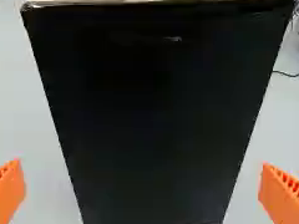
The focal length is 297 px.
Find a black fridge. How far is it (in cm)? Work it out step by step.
Position in the image: (158, 121)
Opposite edges: (48, 103), (274, 61)
Size in pixels = sqrt((274 - 48)^2 + (103 - 61)^2) = 230 px
Actual size ≈ 46.6 cm
Depth = focal length * actual size / size in pixels = 297 * 46.6 / 230 = 60.2 cm
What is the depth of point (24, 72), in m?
1.742
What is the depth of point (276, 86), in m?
1.623
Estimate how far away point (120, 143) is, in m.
0.710
